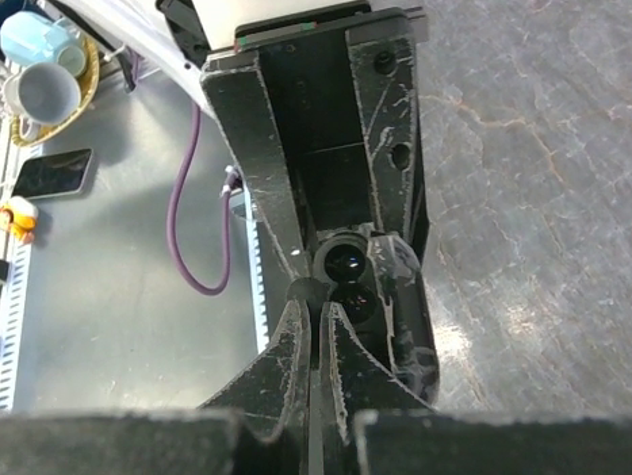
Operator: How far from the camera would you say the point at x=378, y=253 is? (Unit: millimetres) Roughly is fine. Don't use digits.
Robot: one hundred sixty-nine millimetres
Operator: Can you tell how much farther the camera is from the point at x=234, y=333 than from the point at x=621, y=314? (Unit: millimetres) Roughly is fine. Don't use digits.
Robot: one hundred thirty-nine millimetres
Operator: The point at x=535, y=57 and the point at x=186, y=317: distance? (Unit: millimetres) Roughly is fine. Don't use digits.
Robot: four hundred forty-seven millimetres
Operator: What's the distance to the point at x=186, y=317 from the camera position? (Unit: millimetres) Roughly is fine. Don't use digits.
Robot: five hundred seventy-three millimetres
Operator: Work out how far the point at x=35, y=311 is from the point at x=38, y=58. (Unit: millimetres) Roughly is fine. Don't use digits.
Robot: three hundred sixty-six millimetres
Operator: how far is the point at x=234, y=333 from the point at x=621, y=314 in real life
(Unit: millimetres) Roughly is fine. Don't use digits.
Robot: three hundred forty-nine millimetres
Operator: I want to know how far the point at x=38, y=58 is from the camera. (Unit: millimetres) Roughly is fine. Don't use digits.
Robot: seven hundred sixty-five millimetres
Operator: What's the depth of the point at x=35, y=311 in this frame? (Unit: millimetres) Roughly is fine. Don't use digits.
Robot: six hundred seventy-eight millimetres
